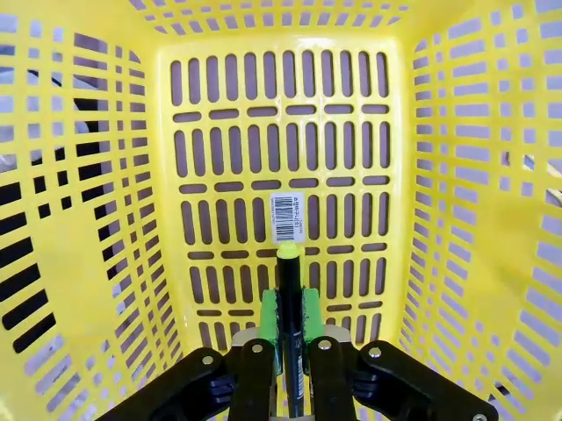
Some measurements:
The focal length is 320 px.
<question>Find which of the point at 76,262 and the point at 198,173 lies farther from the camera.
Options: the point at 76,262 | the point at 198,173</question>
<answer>the point at 198,173</answer>
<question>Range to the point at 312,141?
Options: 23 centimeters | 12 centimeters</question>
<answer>23 centimeters</answer>
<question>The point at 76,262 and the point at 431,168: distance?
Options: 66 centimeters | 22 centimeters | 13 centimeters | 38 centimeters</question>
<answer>22 centimeters</answer>
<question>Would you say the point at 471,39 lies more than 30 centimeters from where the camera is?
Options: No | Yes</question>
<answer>No</answer>
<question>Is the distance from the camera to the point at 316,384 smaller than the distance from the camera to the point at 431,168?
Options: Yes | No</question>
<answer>Yes</answer>
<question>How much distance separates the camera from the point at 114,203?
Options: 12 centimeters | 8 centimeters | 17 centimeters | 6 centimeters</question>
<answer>17 centimeters</answer>
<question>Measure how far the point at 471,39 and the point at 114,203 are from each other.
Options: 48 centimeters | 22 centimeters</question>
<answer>22 centimeters</answer>
